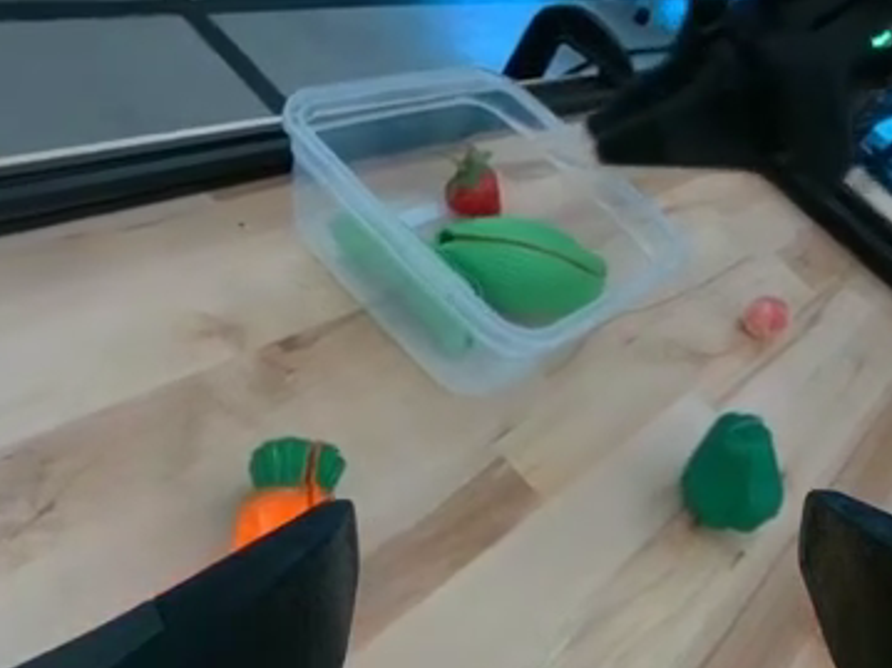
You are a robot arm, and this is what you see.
The strawberry located at <475, 182> is at a depth of forty-six centimetres.
Along where the gripper points, the separation between its tips and the orange toy carrot located at <299, 465> is sixteen centimetres.
Relative to the jaws, the side-to-side position of the strawberry located at <475, 182> is three centimetres to the left.
The lateral shift required before the jaws line up with the orange toy carrot located at <299, 465> is eight centimetres to the left.
